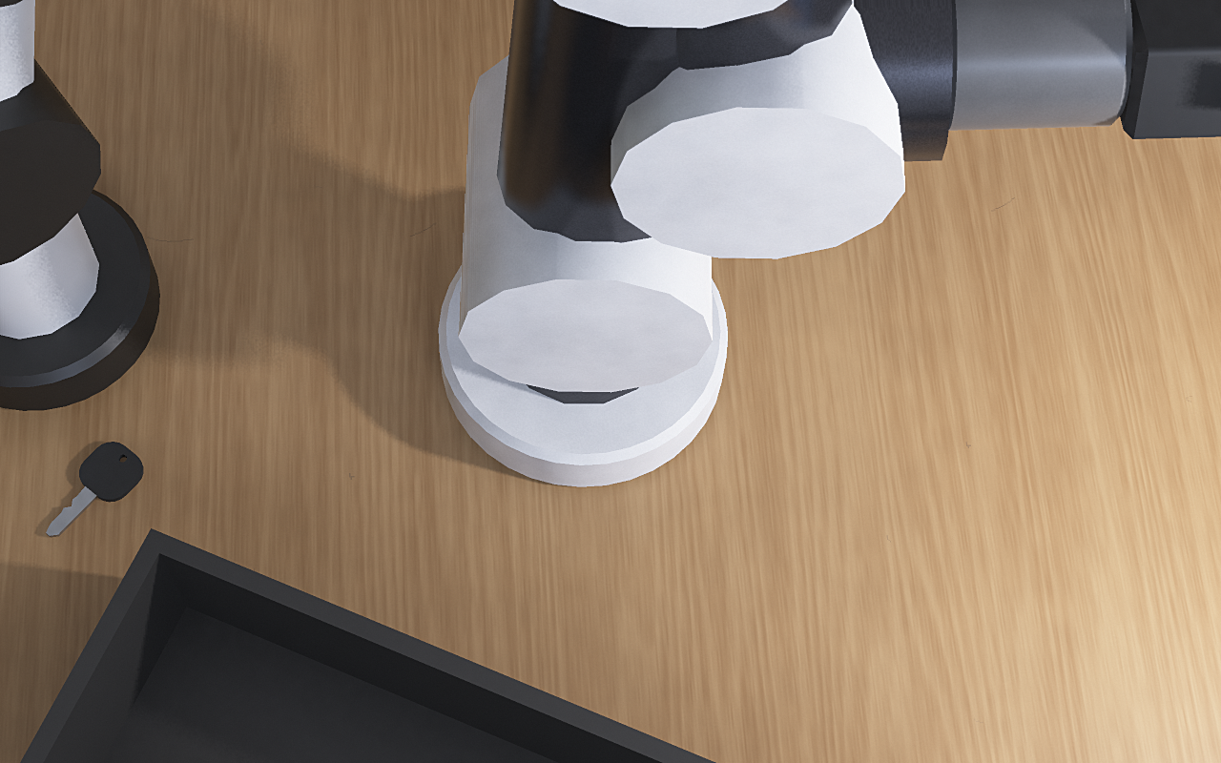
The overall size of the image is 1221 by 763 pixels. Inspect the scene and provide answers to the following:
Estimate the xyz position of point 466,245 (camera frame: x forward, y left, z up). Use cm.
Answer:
(84.2, 6.2, 5.9)

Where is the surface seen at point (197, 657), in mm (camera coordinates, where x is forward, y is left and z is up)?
(913, 193, -129)

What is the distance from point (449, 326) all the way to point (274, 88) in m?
0.193

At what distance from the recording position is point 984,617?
936 millimetres

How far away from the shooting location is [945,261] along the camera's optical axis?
1.019 meters

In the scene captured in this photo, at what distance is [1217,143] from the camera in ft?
3.463

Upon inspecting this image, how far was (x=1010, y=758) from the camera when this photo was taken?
906 millimetres

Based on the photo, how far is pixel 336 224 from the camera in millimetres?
1018

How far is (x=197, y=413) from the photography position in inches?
38.17

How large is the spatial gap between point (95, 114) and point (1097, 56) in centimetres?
56.1

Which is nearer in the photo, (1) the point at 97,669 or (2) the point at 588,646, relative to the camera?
(1) the point at 97,669

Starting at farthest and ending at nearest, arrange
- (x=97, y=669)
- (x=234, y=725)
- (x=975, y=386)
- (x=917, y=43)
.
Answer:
(x=975, y=386) > (x=234, y=725) > (x=97, y=669) > (x=917, y=43)

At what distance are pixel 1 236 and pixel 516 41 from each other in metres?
0.258

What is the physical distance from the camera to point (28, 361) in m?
0.940

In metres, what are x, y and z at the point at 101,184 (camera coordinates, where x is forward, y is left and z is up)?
(1.024, 0.267, 0.103)

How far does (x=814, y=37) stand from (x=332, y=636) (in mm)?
351

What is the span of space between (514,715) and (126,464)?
0.242m

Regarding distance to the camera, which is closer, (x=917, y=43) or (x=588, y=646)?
(x=917, y=43)

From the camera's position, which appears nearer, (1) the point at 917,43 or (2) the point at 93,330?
(1) the point at 917,43

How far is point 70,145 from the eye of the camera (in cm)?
81.8

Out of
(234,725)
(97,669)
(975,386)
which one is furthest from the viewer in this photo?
(975,386)

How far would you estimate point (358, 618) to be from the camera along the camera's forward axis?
848 millimetres

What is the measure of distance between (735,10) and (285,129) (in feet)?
1.537
